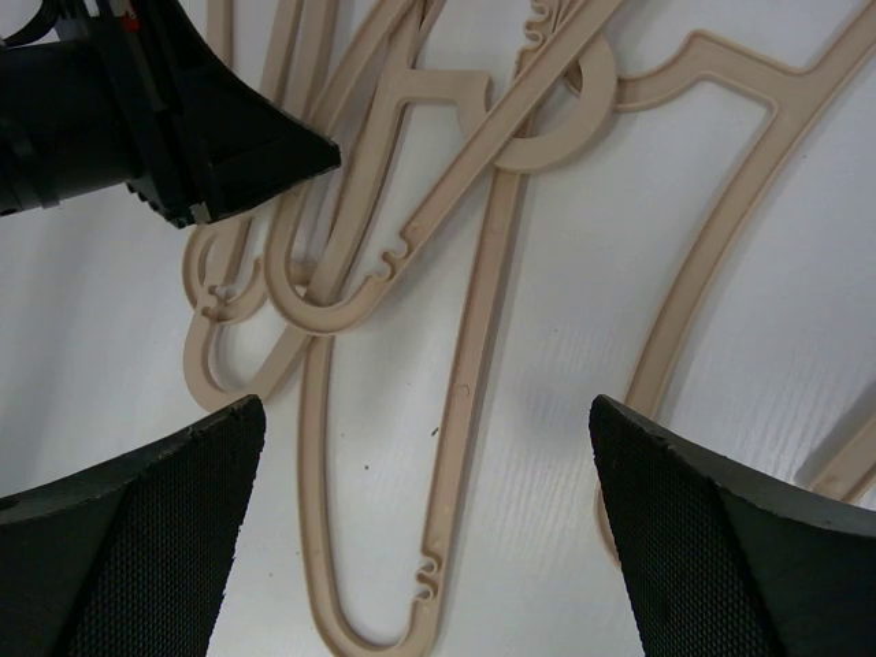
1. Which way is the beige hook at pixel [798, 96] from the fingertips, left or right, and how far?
From here, 15.8 centimeters right.
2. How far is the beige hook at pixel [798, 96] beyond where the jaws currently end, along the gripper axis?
Around 14.1 centimeters to go.
